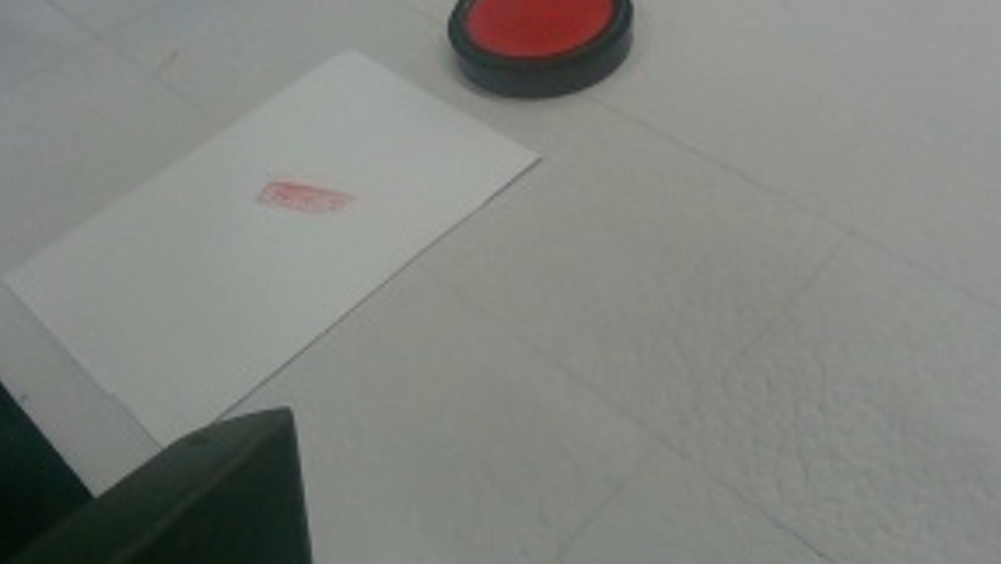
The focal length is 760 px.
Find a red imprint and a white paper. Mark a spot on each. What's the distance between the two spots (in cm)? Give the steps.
Red imprint: pixel (285, 194), depth: about 25.8 cm
White paper: pixel (194, 289), depth: about 23.9 cm
Offset in the image plane: about 4.0 cm
Depth offset = 25.8 - 23.9 = 1.9 cm
Straight-line distance = sqrt(offset in the image plane^2 + depth offset^2) = sqrt(4.0^2 + 1.9^2) = 4.4 cm
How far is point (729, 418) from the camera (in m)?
0.202
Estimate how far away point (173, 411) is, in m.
0.215
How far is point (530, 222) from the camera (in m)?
0.244
